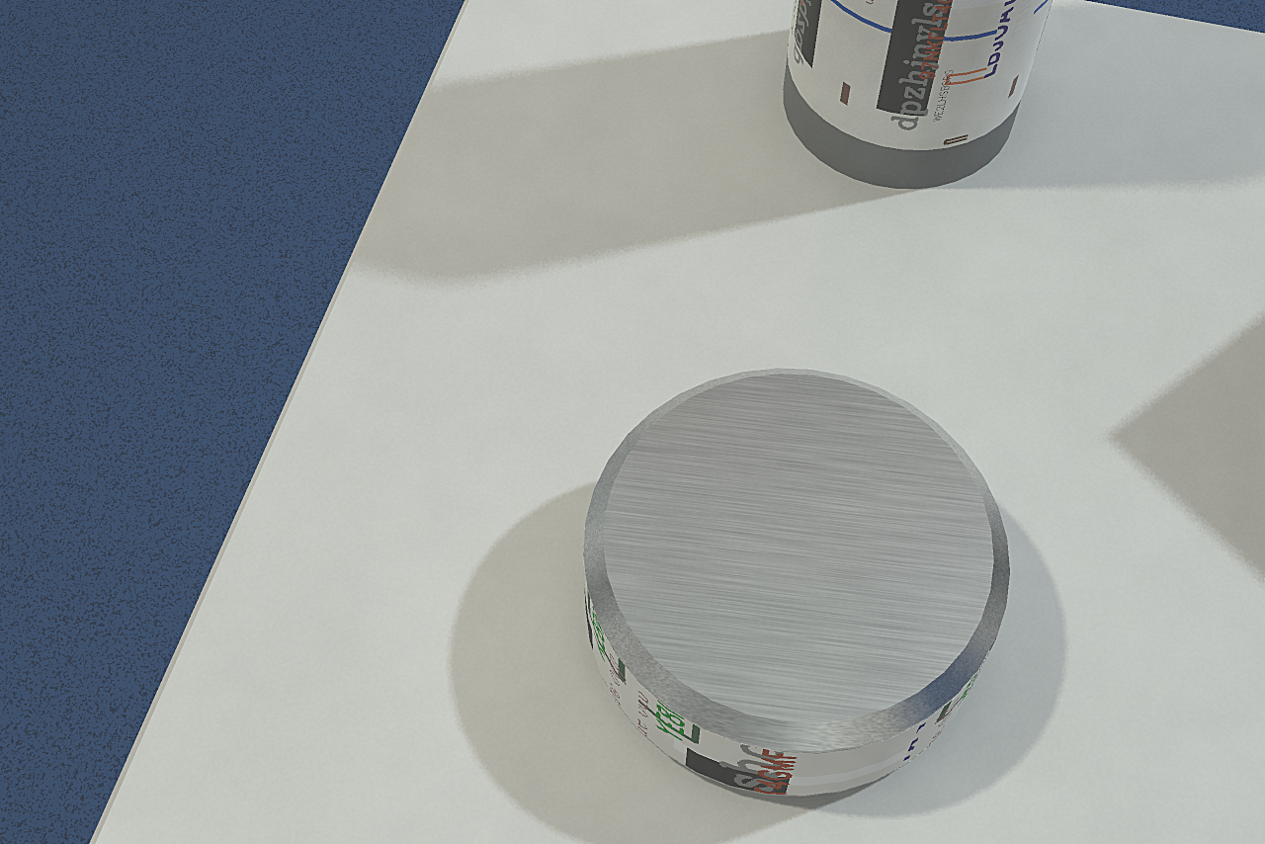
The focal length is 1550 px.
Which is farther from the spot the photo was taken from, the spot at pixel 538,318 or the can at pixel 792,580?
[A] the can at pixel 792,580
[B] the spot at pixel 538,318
B
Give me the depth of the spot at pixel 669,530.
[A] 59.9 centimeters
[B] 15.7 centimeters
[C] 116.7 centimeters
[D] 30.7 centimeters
D
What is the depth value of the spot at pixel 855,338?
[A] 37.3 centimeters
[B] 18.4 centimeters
A
